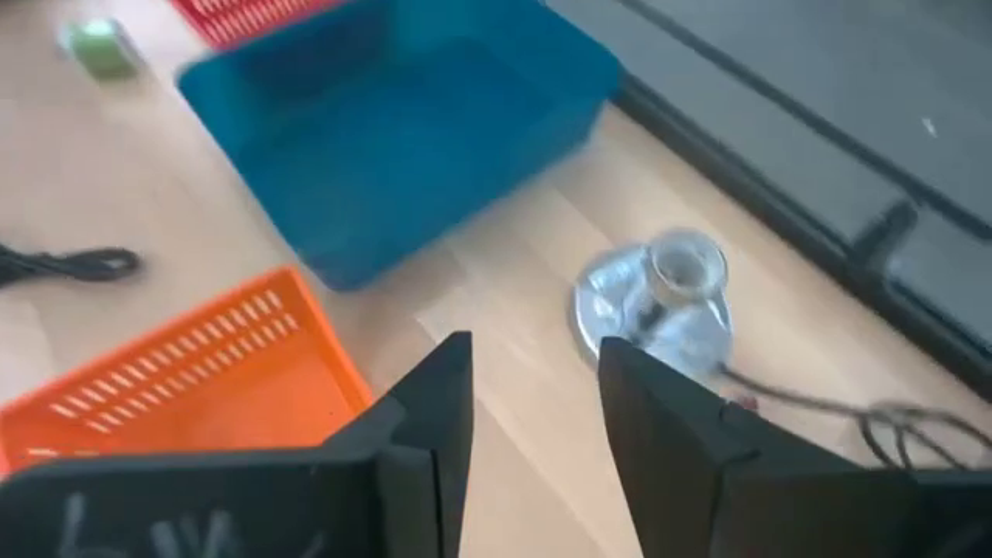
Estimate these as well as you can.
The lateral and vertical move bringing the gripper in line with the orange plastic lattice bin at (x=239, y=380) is 16.3 cm to the left and 10.6 cm down.
